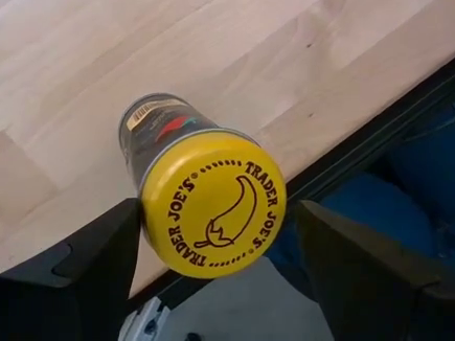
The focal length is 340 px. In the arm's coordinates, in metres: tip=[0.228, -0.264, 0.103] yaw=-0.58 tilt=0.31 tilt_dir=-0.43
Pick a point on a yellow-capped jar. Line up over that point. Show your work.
Yellow-capped jar: at (207, 177)
Where the gripper would land: (210, 215)
Gap right in the picture ≈ -0.006 m
Gap up in the picture ≈ 0.018 m
Picture right, in the arm's axes = (cos(yaw), sin(yaw)) = (cos(-0.58), sin(-0.58)) = (0.836, -0.548)
Picture up, in the arm's axes = (-sin(yaw), cos(yaw)) = (0.548, 0.836)
Move = gap right * picture right + gap up * picture up = -0.006 * (0.836, -0.548) + 0.018 * (0.548, 0.836) = (0.005, 0.018) m
Target = tip + move = (0.228, -0.264) + (0.005, 0.018) = (0.233, -0.246) m
Distance to move = sqrt(0.005^2 + 0.018^2) = 0.019 m
Lined up before moving (within 0.02 m)? 0.019 < 0.02, so yes
